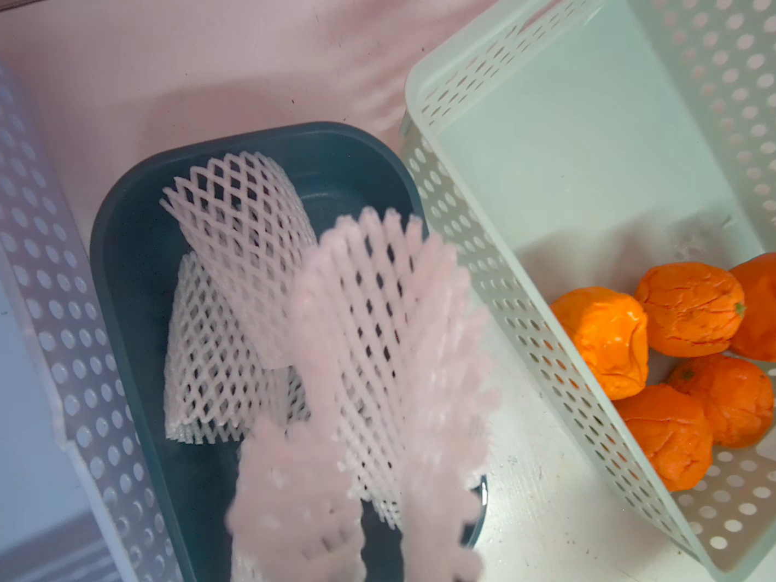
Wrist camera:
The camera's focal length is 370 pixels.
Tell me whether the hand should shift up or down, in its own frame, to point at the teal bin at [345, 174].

Up

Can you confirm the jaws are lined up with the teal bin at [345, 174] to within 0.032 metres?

No

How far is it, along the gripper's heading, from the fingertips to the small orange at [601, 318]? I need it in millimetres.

144 millimetres

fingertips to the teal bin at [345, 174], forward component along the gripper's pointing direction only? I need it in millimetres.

178 millimetres

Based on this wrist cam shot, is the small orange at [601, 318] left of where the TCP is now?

No

